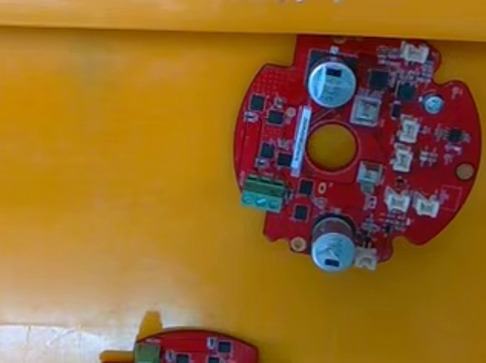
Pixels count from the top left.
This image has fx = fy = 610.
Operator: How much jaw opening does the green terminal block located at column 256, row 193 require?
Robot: 11 mm
